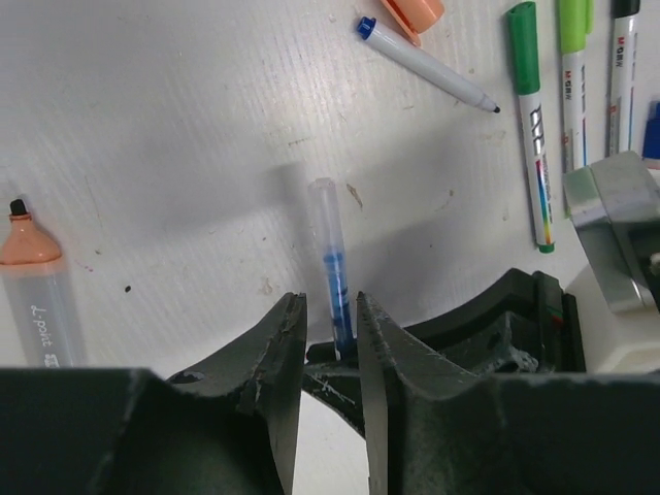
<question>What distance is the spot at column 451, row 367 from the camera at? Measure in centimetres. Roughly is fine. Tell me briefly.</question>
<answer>8 centimeters.</answer>
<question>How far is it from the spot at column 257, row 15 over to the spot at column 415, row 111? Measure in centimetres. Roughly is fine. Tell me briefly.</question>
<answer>About 9 centimeters, straight-line.</answer>
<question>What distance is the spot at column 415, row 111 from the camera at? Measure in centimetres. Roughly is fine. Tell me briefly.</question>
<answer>Its depth is about 20 centimeters.</answer>
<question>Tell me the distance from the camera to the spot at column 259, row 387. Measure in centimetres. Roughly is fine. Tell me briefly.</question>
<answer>Around 7 centimeters.</answer>
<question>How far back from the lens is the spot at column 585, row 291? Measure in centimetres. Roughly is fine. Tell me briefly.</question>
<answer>The spot at column 585, row 291 sits about 16 centimeters away.</answer>
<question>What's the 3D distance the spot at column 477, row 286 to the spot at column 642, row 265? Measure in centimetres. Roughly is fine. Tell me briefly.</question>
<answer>Roughly 14 centimeters in a straight line.</answer>
